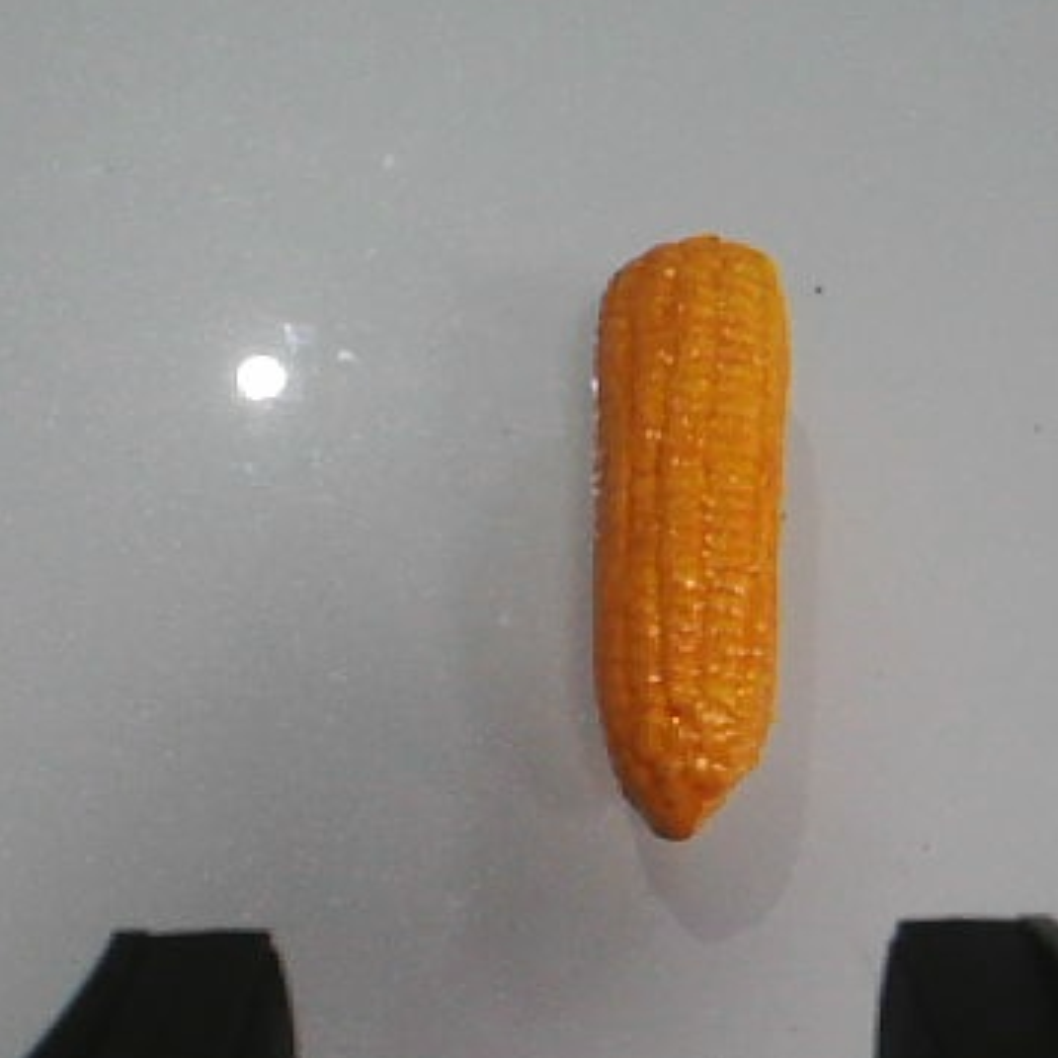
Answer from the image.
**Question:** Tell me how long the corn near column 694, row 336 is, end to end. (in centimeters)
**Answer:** 13.0 centimeters

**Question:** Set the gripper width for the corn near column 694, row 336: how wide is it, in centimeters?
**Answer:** 3.8 centimeters

